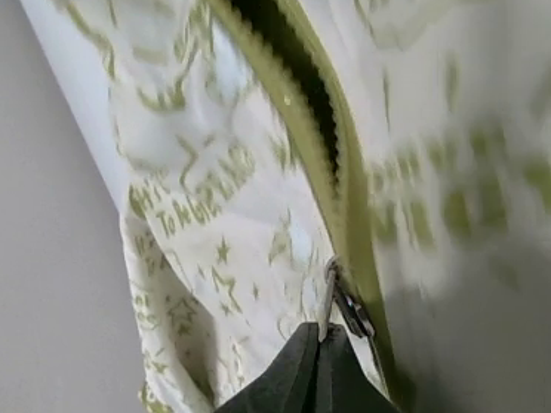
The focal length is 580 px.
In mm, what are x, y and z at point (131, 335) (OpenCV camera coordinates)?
(-166, 150, 684)

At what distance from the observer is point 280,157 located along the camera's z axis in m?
0.14

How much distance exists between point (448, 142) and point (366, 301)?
0.160 ft

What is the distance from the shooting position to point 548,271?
87mm

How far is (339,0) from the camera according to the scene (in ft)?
0.35

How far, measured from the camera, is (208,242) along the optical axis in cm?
24.0

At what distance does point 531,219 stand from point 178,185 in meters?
0.16

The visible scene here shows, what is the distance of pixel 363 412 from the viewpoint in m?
0.08

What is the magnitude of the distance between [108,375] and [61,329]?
7.5 centimetres

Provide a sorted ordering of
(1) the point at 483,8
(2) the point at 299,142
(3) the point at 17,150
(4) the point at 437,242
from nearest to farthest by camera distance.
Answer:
(1) the point at 483,8 → (4) the point at 437,242 → (2) the point at 299,142 → (3) the point at 17,150

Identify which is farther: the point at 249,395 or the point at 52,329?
the point at 52,329

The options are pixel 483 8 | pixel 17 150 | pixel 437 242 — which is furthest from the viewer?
pixel 17 150

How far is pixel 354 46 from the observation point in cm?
10.7

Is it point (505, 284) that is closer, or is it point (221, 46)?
point (505, 284)

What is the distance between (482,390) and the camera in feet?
0.36

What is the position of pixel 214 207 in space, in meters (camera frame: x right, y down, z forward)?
(-0.022, 0.001, 0.214)

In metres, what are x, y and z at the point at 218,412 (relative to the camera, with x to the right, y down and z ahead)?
(-0.009, 0.031, 0.086)

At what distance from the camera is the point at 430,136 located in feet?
0.31

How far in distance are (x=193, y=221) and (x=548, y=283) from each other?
0.566ft

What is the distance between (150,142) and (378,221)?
0.12m

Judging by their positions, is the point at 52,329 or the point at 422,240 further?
the point at 52,329

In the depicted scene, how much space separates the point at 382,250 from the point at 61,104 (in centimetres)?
60.4

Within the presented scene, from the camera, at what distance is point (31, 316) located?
649mm
